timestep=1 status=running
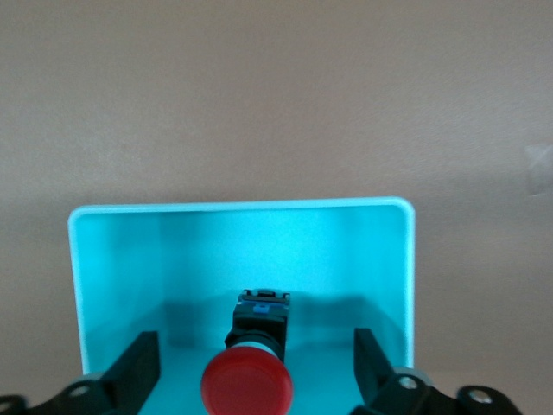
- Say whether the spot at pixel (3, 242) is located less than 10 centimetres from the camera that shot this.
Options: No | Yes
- No
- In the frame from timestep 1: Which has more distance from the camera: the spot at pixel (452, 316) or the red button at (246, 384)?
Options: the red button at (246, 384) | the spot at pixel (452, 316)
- the spot at pixel (452, 316)
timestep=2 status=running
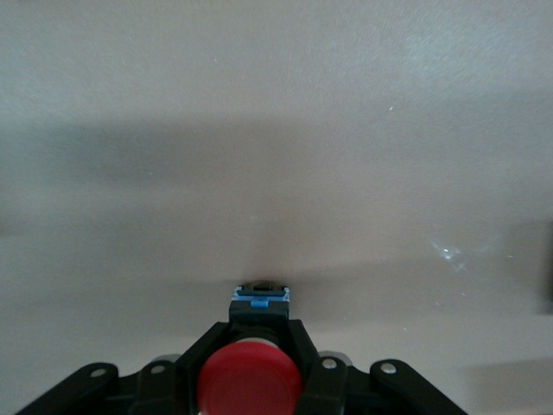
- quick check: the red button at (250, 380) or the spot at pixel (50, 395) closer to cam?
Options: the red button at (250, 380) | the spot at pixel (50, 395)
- the spot at pixel (50, 395)
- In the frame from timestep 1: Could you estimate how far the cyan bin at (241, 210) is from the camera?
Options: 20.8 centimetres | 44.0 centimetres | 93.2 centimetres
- 20.8 centimetres
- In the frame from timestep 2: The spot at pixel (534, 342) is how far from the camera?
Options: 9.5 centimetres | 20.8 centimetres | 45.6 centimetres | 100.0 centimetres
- 20.8 centimetres
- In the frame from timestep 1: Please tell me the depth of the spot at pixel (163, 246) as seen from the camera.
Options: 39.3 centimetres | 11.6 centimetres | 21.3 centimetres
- 21.3 centimetres
